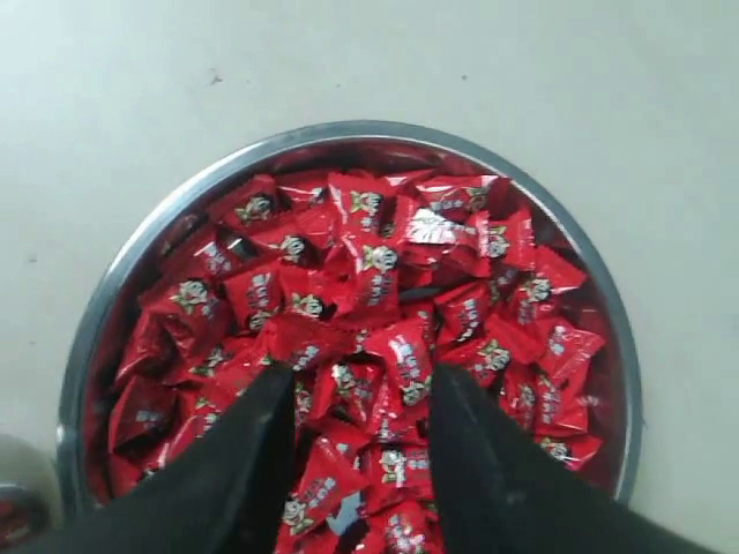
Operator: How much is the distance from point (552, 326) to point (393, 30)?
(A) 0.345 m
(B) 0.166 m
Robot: B
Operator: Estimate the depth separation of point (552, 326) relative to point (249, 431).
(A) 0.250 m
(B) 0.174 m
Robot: B
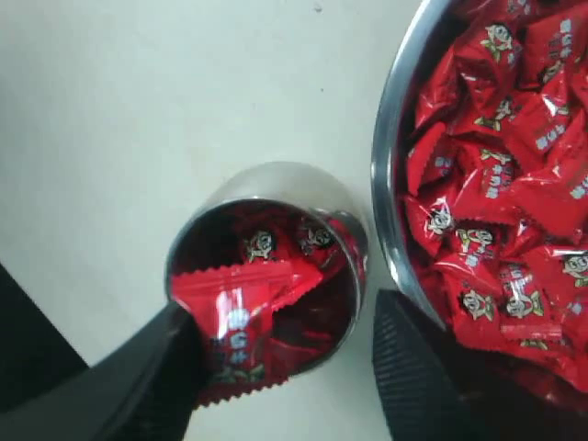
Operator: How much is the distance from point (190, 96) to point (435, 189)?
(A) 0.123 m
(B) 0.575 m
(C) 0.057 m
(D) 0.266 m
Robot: A
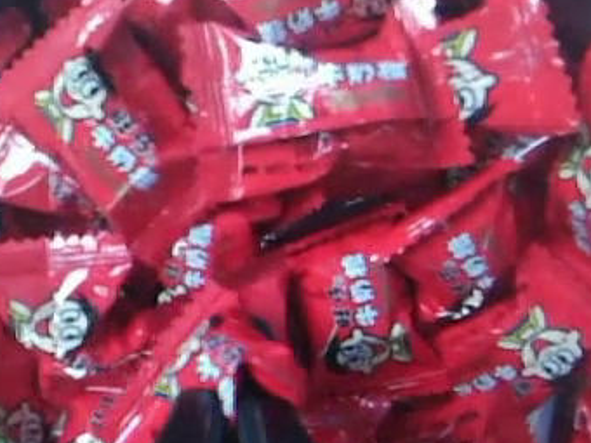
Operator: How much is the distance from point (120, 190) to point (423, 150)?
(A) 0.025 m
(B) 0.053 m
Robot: B
